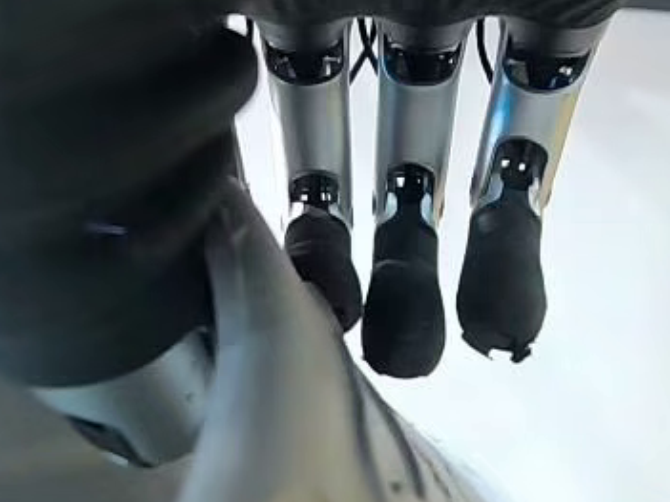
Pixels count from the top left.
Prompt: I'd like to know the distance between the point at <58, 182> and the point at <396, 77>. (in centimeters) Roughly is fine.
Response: 9 centimeters

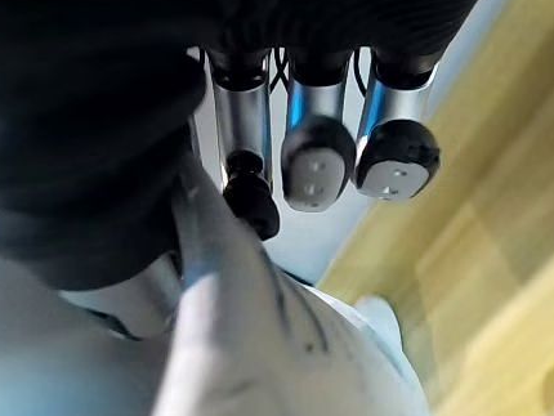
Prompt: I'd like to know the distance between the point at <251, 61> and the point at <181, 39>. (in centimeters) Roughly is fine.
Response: 6 centimeters

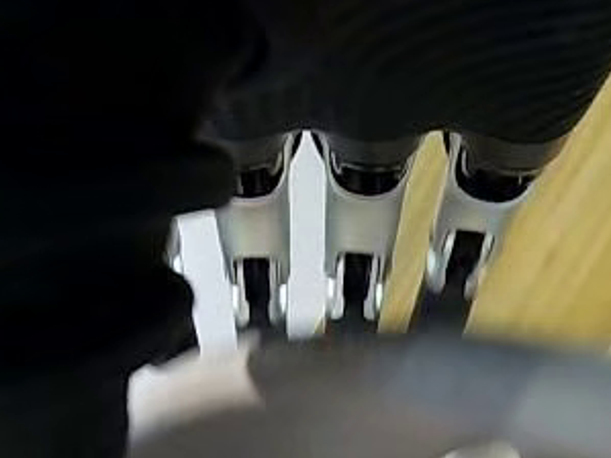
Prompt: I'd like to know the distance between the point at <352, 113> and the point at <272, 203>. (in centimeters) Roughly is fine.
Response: 5 centimeters

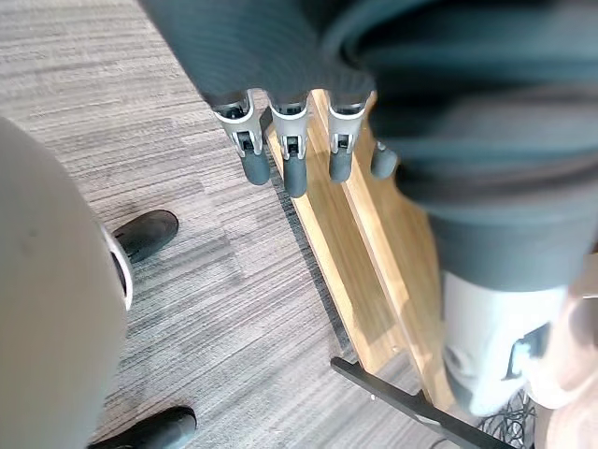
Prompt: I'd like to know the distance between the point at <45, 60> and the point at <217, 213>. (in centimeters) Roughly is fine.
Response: 36 centimeters

